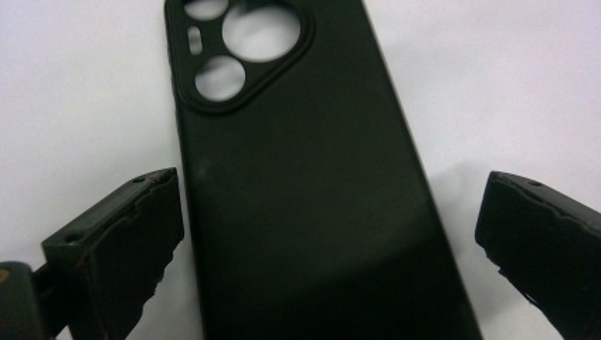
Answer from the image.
Tell me the distance from the viewpoint to the black phone case located at (x=305, y=186).
a. 0.57 meters
b. 0.18 meters
c. 0.32 meters
d. 0.10 meters
d.
How much is the distance from pixel (x=214, y=138) to the black phone case located at (x=305, y=186)?
a. 0.07 meters
b. 0.03 meters
b.
What's the distance to pixel (x=271, y=200) from the camera position?
a. 0.10 meters
b. 0.16 meters
a.
how far away is pixel (x=20, y=68) from the camera in this shot
a. 0.12 meters
b. 0.23 meters
a.
Let me know the depth of pixel (x=214, y=138).
a. 0.10 meters
b. 0.22 meters
c. 0.15 meters
a.
the camera and pixel (x=552, y=264) less than 0.096 meters apart?
a. No
b. Yes
b.
